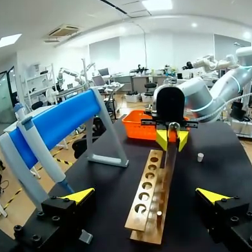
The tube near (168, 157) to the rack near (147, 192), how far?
About 3.4in apart.
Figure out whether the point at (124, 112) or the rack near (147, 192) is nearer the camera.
The rack near (147, 192) is closer to the camera.
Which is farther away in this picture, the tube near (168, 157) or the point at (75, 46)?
I'd go with the point at (75, 46).
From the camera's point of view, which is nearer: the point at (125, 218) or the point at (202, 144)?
the point at (125, 218)
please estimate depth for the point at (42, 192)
The depth is 7.1in.
